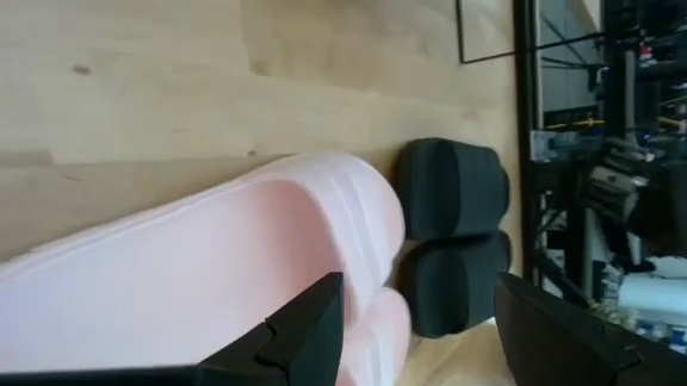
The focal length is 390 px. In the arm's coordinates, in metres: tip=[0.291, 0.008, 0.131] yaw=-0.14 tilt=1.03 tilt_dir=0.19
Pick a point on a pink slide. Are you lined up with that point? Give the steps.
Pink slide: at (138, 293)
Spot straight below the gripper: (204, 255)
Offset right in the picture ≈ -0.022 m
Offset up in the picture ≈ -0.014 m
Picture right, in the arm's axes = (cos(yaw), sin(yaw)) = (cos(-0.14), sin(-0.14)) = (0.990, -0.140)
Picture up, in the arm's axes = (-sin(yaw), cos(yaw)) = (0.140, 0.990)
Move = offset right × picture right + offset up × picture up = -0.022 × (0.990, -0.140) + (-0.014) × (0.140, 0.990) = (-0.024, -0.011) m
New position = tip + move = (0.291, 0.008) + (-0.024, -0.011) = (0.267, -0.003) m
Distance to move = √((-0.024)² + (-0.011)²) = 0.026 m
Lined up (within 0.02 m)? 0.026 ≥ 0.02, so no
